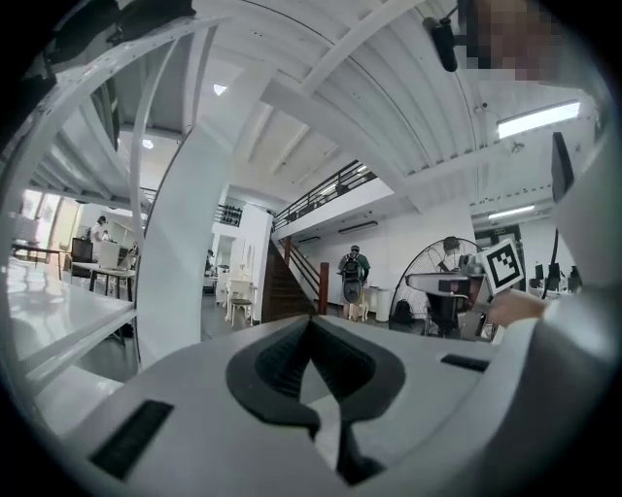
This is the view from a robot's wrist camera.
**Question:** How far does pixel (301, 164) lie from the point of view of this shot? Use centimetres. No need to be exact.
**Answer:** 641 cm

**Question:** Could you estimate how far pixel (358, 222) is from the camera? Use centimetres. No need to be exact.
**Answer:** 412 cm

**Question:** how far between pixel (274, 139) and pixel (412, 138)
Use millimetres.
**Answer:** 5426 mm

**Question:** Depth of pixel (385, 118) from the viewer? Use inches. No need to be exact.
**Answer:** 48 in

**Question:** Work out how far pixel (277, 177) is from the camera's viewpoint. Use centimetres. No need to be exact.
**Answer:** 728 cm

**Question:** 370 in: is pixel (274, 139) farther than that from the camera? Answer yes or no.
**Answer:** no

